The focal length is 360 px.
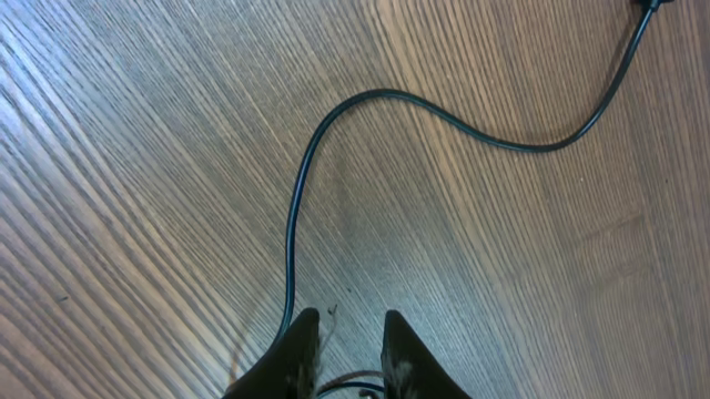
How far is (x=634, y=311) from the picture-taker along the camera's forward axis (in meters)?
0.226

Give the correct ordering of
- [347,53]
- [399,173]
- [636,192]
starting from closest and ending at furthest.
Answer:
[347,53] < [399,173] < [636,192]

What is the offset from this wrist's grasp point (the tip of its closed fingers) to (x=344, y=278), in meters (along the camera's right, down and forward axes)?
(-0.005, 0.006, 0.089)

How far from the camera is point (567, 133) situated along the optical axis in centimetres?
17.7

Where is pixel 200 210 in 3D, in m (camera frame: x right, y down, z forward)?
(-0.070, 0.004, 0.161)

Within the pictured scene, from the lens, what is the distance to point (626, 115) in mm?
180

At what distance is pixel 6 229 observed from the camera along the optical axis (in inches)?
5.96

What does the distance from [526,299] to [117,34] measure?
0.775 feet

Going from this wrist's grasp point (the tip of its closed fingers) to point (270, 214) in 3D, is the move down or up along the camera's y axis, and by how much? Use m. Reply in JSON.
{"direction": "up", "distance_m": 0.027}

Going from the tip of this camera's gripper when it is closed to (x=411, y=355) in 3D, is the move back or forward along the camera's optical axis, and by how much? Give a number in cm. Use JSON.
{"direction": "back", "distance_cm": 2.7}

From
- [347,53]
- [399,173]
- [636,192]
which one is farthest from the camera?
[636,192]

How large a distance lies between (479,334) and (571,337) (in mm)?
65

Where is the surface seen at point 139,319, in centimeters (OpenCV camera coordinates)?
(-10.6, 5.8, 17.5)

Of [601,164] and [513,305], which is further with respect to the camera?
[513,305]

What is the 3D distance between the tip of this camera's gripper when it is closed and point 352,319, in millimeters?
103

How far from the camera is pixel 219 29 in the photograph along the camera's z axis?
13.9cm

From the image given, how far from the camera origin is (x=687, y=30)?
170 millimetres

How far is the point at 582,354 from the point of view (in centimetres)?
23.2

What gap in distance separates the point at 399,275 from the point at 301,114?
96 millimetres

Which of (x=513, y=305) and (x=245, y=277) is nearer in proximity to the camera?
(x=245, y=277)

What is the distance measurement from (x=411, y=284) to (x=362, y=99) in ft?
0.331

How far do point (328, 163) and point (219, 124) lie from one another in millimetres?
49

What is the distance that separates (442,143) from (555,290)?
118 millimetres

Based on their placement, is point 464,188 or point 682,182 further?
point 682,182

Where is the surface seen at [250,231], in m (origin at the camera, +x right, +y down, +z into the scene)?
(-0.050, 0.014, 0.168)

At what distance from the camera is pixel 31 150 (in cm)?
14.3

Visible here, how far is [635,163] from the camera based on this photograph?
190 millimetres
